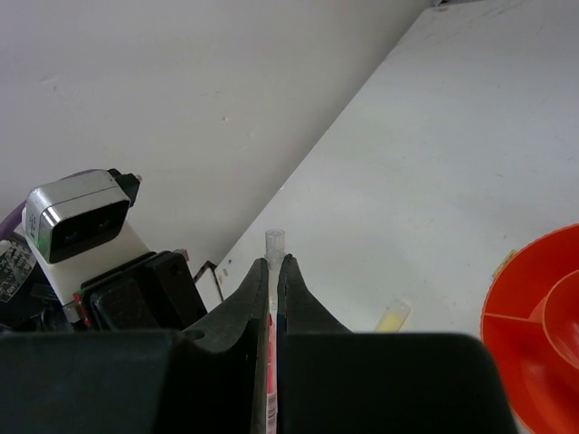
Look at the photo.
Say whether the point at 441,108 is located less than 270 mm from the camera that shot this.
No
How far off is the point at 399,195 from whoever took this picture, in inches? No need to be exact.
19 in
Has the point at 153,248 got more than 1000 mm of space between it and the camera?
No
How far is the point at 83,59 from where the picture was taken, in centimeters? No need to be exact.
59 cm
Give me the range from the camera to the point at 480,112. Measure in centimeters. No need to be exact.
47 cm
